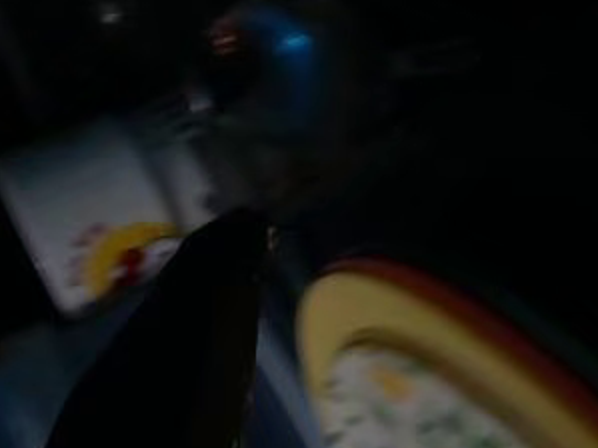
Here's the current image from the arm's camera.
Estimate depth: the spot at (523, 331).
roughly 5.3 in
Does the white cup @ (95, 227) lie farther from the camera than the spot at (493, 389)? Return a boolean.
true
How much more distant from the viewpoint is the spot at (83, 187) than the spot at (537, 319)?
roughly 9.6 in
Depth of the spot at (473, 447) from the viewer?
roughly 6.7 in
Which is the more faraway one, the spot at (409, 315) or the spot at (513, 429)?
the spot at (409, 315)
